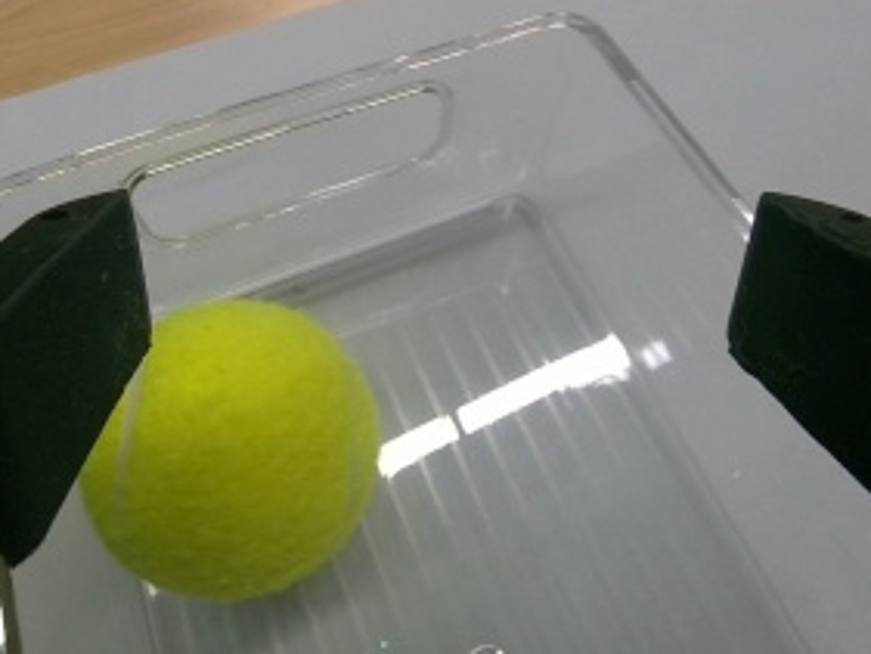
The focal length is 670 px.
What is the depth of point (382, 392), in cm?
19.1
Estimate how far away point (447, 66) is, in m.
0.164
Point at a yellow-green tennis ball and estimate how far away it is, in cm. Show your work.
Location: (230, 469)
Edge pixels: (172, 589), (309, 321)
Size in the image = sqrt((309 - 172)**2 + (589 - 321)**2) = 301 px
True size ~ 5.9 cm
Depth = focal length * true size / size in the image = 670 * 5.9 / 301 = 13.1 cm
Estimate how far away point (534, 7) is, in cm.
27.0
